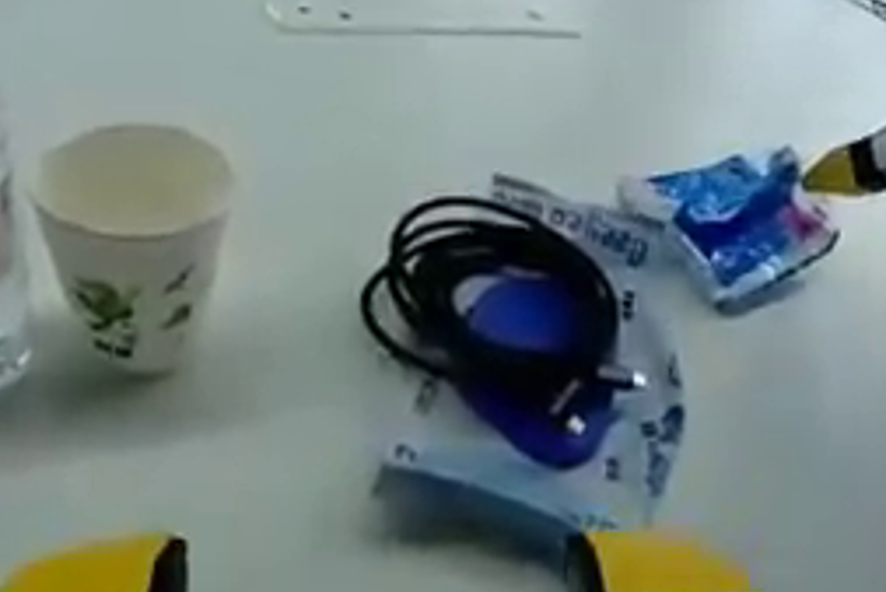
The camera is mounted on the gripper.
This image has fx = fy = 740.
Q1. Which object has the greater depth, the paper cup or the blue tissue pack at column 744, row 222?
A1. The blue tissue pack

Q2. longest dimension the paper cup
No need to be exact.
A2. 88 mm

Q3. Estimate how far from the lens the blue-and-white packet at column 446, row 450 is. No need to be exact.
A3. 263 mm

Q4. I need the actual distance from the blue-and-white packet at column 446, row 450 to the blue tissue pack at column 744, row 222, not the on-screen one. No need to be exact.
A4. 252 mm

